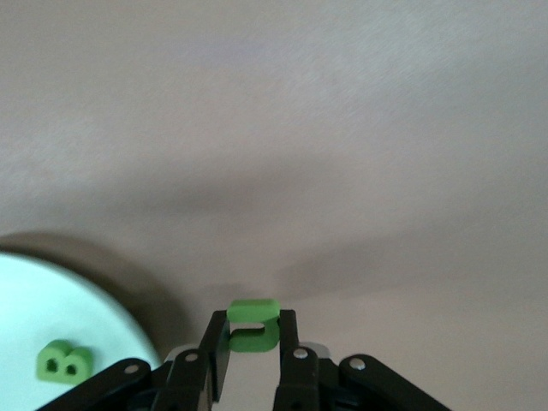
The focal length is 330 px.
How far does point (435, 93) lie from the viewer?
0.17m

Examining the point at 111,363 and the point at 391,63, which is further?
the point at 111,363

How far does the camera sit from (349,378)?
10.3cm

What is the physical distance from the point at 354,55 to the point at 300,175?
0.224 feet

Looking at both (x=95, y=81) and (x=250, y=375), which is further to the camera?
(x=250, y=375)

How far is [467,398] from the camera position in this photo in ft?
0.72

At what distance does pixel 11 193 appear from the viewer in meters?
0.19

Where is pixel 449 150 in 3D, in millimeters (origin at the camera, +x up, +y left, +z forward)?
(31, -96, 182)

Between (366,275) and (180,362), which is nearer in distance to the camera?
(180,362)

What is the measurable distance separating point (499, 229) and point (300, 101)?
138mm

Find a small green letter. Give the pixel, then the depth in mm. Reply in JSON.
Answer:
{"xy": [254, 342], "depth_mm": 149}

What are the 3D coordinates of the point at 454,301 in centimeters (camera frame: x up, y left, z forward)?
(-5.9, -11.0, 20.3)

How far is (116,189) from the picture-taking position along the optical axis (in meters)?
0.19

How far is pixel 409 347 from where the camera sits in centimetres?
21.1

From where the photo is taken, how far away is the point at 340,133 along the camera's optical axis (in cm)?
18.0

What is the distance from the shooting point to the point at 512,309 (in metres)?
0.20

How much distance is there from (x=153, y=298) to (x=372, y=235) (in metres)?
0.14

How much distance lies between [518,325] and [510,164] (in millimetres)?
103
